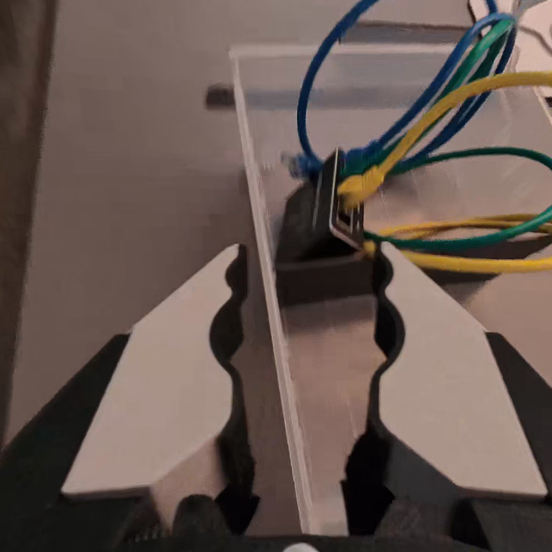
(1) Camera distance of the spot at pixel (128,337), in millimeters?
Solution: 96 millimeters
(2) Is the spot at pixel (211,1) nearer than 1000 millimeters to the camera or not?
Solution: yes
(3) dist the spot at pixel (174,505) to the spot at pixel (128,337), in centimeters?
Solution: 4.1 centimeters
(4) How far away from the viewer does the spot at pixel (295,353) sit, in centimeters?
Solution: 29.6 centimeters
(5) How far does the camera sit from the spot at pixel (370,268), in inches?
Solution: 10.2 inches
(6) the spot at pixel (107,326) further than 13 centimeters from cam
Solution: yes
